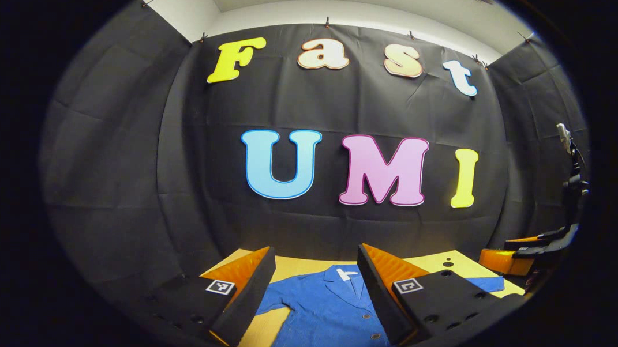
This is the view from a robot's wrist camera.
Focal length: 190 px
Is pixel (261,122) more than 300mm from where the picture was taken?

yes

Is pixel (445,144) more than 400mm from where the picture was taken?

yes

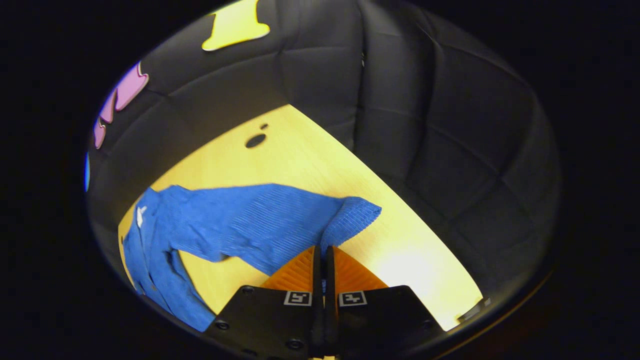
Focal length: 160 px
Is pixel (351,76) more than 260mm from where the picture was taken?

yes

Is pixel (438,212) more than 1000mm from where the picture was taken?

no

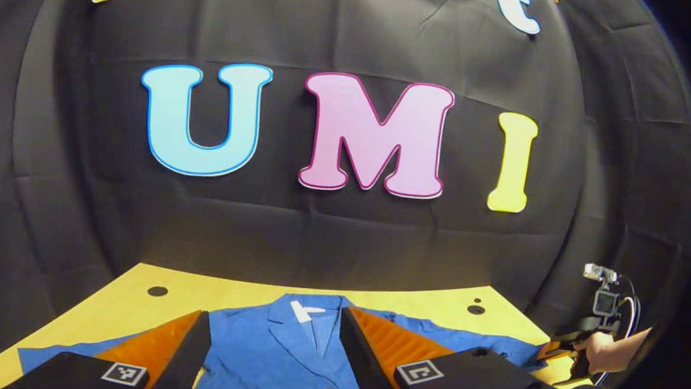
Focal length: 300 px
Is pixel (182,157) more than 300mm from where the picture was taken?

yes

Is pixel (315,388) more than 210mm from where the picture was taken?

yes

